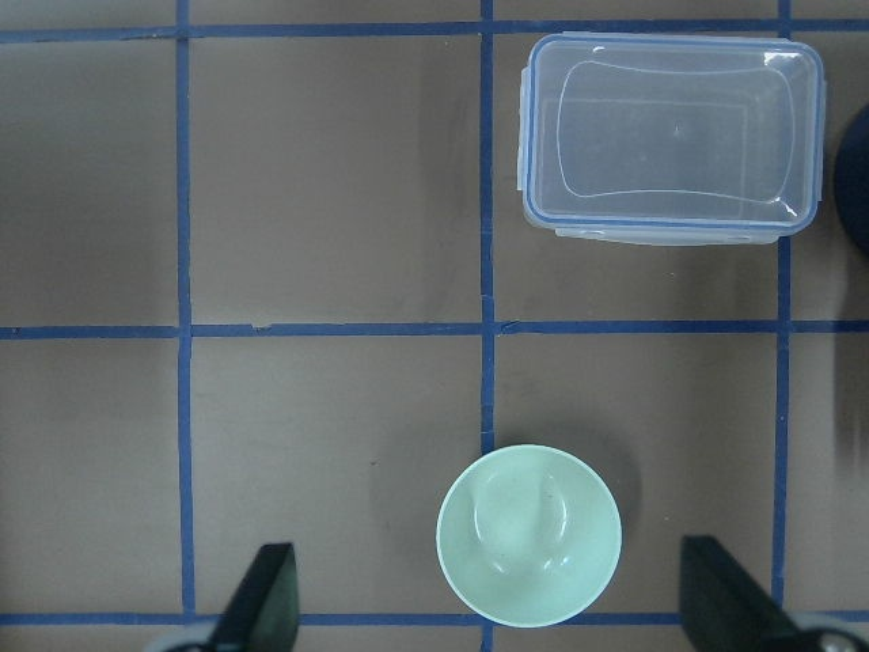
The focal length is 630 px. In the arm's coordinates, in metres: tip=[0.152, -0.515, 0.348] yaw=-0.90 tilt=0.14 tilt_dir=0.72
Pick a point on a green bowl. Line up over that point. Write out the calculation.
Green bowl: pixel (530, 523)
Where the gripper would land: (457, 410)
Error right in the picture: about 0.055 m
Error up in the picture: about -0.091 m
Picture right, in the arm's axes = (cos(yaw), sin(yaw)) = (cos(-0.90), sin(-0.90)) = (0.622, -0.783)
Picture up, in the arm's axes = (-sin(yaw), cos(yaw)) = (0.783, 0.622)
Move = error right * picture right + error up * picture up = 0.055 * (0.622, -0.783) + (-0.091) * (0.783, 0.622) = (-0.037, -0.100) m
Target = tip + move = (0.152, -0.515) + (-0.037, -0.100) = (0.115, -0.615) m
Length of the move = sqrt((-0.037)^2 + (-0.100)^2) = 0.107 m
Already lined up (within 0.02 m)? 0.107 >= 0.02, so no
